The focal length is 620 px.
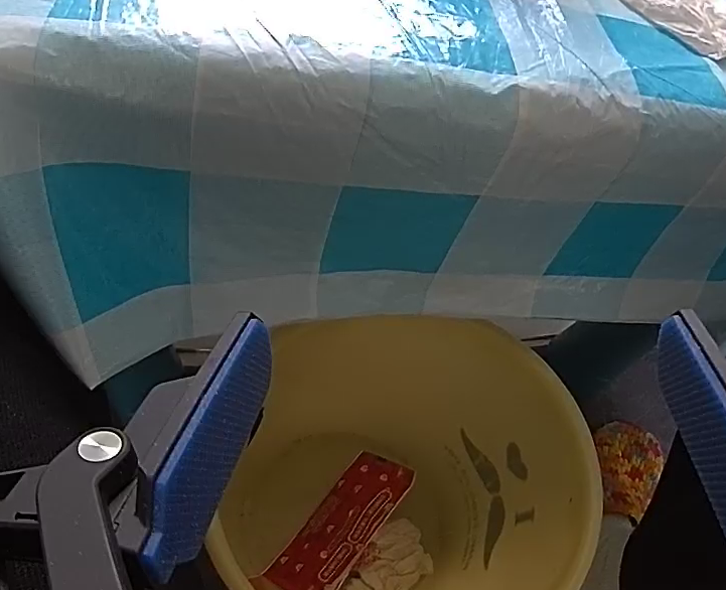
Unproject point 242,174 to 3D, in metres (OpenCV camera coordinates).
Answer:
(-0.042, -0.040, 0.210)

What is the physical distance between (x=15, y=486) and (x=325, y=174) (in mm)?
156

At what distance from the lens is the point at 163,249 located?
0.749 feet

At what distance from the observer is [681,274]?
31.1cm

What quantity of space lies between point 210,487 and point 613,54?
0.723ft

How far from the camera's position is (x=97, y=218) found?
205 millimetres

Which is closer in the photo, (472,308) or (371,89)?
(371,89)

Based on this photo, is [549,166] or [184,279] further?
[184,279]

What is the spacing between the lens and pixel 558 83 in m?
0.207

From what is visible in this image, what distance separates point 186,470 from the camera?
89mm

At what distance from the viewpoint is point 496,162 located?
0.710 feet

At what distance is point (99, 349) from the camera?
21.6 centimetres

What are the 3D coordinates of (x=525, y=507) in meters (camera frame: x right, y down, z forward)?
(0.102, 0.147, 0.390)

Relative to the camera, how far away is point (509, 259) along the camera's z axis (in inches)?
10.97

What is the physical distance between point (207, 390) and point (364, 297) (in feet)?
0.598

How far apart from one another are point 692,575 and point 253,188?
0.336 meters

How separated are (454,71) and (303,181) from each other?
0.065 m

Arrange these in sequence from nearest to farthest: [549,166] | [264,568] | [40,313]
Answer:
[40,313]
[549,166]
[264,568]

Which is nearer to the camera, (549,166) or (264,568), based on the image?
(549,166)

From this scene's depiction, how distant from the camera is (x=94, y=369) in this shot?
8.37 inches

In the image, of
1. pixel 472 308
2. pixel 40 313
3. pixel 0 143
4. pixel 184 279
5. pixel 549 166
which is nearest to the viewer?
pixel 0 143

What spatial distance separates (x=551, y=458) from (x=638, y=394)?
33.3 cm

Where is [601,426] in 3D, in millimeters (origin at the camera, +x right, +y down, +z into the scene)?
(236, 143, 593)
